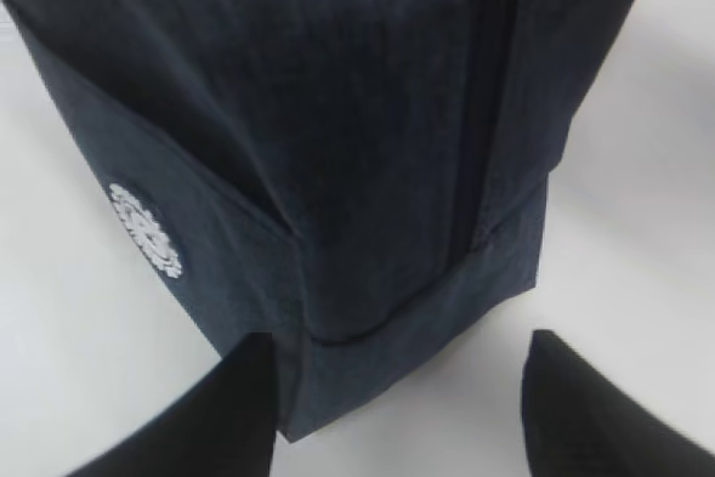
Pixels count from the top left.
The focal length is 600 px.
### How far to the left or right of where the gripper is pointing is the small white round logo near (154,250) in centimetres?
left by 6.0

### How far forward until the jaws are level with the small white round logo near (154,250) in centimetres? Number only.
3.4

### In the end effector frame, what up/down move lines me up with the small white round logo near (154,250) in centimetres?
up by 1.2

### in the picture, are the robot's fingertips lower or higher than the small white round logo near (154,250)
lower

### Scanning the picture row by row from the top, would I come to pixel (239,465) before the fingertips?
no

